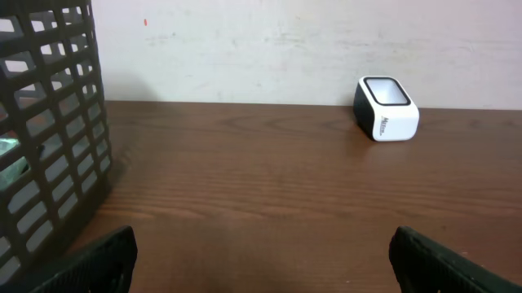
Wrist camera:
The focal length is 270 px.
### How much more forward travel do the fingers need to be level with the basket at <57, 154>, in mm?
117

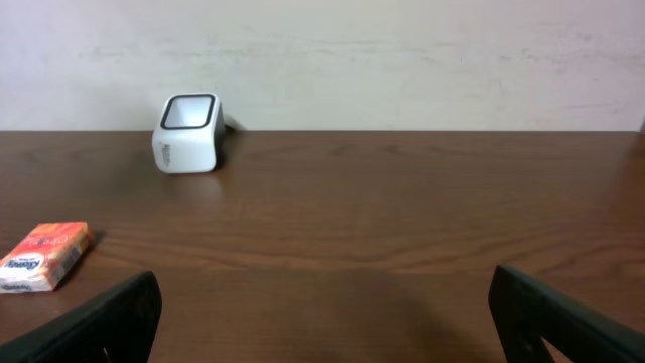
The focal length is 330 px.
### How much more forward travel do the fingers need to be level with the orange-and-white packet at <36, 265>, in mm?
160

